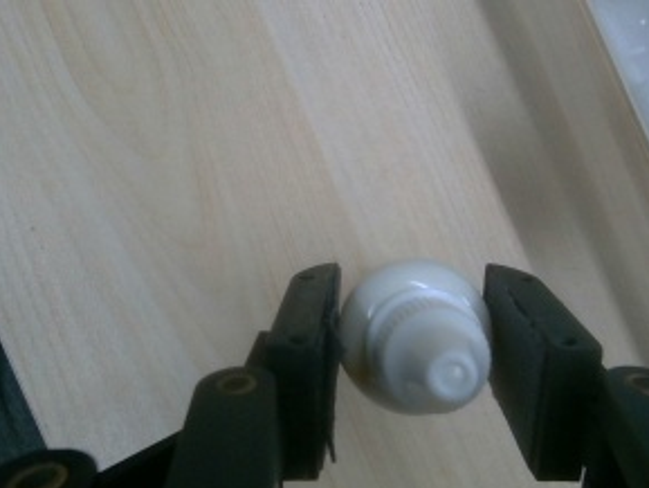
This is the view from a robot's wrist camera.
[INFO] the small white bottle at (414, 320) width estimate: 28 mm
